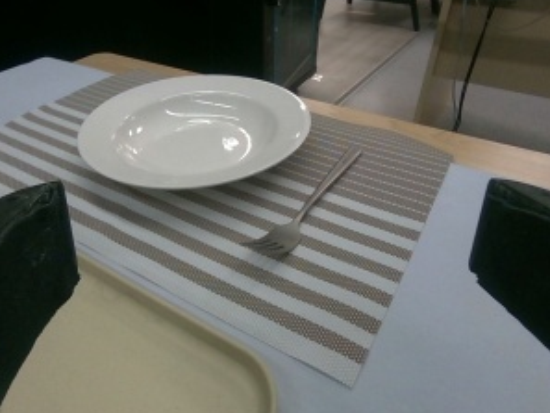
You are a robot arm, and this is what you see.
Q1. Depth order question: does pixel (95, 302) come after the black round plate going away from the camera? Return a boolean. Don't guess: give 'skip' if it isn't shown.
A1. skip

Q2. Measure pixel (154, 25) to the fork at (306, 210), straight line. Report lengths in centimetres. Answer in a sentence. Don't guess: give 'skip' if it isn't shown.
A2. Measured in 3D, the distance from pixel (154, 25) to the fork at (306, 210) is 92.9 cm.

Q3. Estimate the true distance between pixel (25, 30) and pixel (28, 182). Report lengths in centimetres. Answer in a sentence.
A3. distance from pixel (25, 30) to pixel (28, 182) is roughly 55.5 cm

